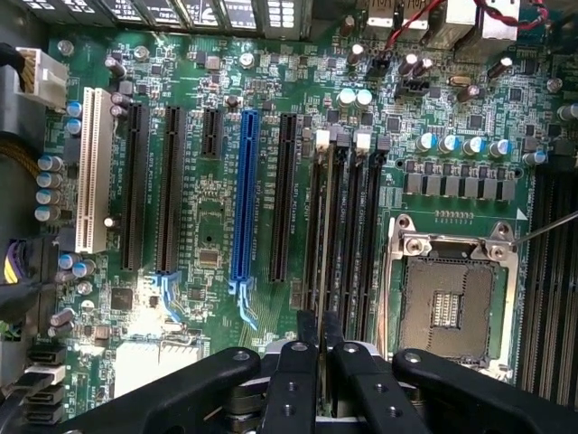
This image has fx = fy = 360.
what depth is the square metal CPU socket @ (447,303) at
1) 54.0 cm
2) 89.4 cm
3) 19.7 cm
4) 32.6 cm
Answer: 3
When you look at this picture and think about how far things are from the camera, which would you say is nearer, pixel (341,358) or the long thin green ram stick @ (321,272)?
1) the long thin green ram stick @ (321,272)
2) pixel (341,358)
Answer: 2
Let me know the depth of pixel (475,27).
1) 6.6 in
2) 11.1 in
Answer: 1
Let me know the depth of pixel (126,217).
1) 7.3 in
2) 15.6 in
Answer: 1
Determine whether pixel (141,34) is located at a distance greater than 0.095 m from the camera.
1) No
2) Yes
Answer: 2
